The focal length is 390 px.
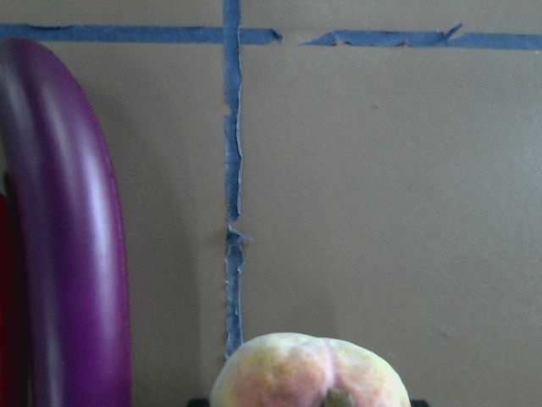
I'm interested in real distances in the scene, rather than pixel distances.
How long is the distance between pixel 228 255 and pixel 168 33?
129 mm

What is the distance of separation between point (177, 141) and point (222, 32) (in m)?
0.069

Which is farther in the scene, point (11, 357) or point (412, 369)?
point (412, 369)

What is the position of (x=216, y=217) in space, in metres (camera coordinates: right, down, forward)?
(-0.029, 0.008, 0.207)

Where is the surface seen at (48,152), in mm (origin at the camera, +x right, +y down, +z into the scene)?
(-94, -21, 165)

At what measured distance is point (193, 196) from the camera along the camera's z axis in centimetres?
20.8

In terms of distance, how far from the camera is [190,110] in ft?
0.705

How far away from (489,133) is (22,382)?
0.270 metres

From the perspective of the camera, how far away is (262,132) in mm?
216

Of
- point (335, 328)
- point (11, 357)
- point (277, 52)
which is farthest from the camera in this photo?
point (277, 52)

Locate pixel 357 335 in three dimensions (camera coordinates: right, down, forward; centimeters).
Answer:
(4.4, 6.9, 20.3)

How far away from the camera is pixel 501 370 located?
0.207 m

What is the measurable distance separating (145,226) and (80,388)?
7.9cm

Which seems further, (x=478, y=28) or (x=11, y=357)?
(x=478, y=28)

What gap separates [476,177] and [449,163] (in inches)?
0.69

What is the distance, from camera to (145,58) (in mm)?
218

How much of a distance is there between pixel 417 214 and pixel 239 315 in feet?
0.364

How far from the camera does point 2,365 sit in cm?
16.4

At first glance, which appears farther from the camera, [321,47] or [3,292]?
[321,47]

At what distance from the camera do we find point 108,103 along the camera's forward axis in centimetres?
21.2

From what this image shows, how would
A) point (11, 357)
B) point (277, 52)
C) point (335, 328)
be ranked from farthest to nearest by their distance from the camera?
point (277, 52)
point (335, 328)
point (11, 357)

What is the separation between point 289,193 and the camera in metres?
0.212

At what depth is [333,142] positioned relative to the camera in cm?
21.9
